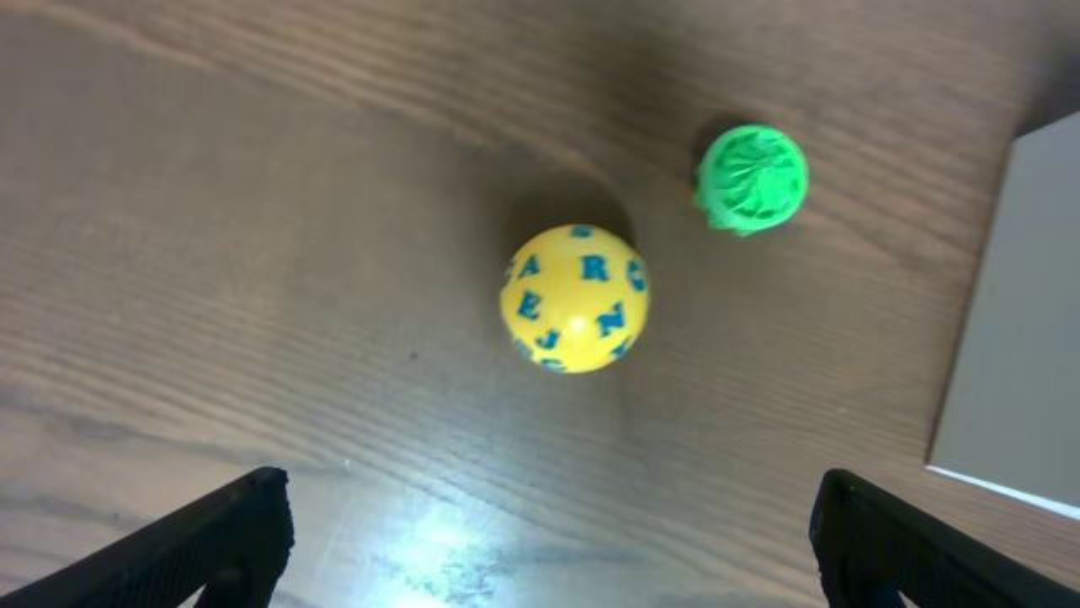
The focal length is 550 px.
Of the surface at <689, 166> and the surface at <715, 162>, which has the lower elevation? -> the surface at <689, 166>
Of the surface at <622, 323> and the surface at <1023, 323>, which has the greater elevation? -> the surface at <622, 323>
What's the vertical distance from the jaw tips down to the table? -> 185 mm
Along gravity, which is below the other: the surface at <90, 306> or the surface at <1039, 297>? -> the surface at <90, 306>
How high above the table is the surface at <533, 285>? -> 59 mm
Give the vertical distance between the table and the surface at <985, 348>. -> 19 mm
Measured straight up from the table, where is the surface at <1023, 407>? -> 48 mm
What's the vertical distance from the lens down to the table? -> 283 mm
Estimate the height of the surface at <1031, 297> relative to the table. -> 38 mm
